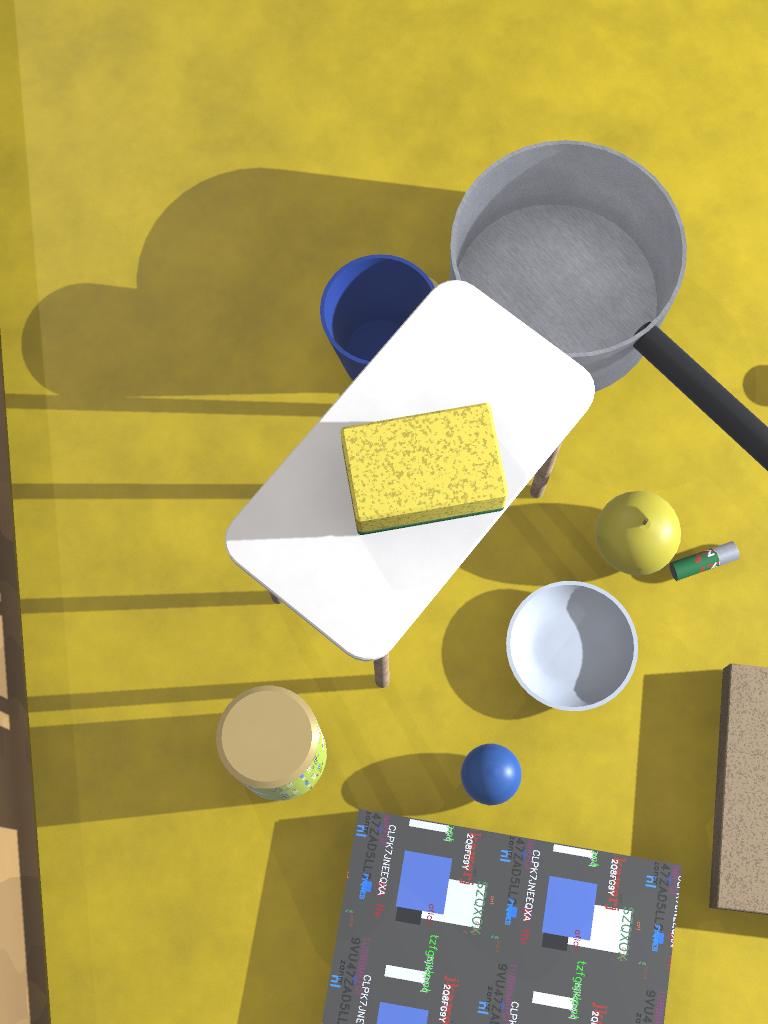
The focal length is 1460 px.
Question: Could you check if the battery seen at (x=704, y=560) is closer to the camera than 160 cm? Reply YES or NO.
Answer: YES.

Question: What's the depth of the cup seen at (x=370, y=306) in this frame? Reply in plain English.
Answer: It's about 111.5 cm away.

Question: Tell me the distance from the camera to the spot at (x=678, y=246). Reply in plain English.
Answer: Roughly 106.3 cm from the viewpoint.

Question: Depth comparison between the sponge seen at (x=424, y=468) and the pot seen at (x=589, y=266): which is farther? Reply in plain English.
Answer: The pot.

Question: Does the spot at (x=735, y=172) lie farther from the camera than the spot at (x=400, y=391)? Reply YES or NO.
Answer: YES.

Question: How far does the spot at (x=418, y=7) lie from the point of view of this shot? Reply in plain English.
Answer: Roughly 121.2 cm.

Question: At what distance from the camera does the spot at (x=45, y=100) appear? Reply in plain English.
Answer: Roughly 119.2 cm from the viewpoint.

Question: Can you tell how far the spot at (x=727, y=730) is from the camera? Reply in plain English.
Answer: It's roughly 102.9 cm from the lens.

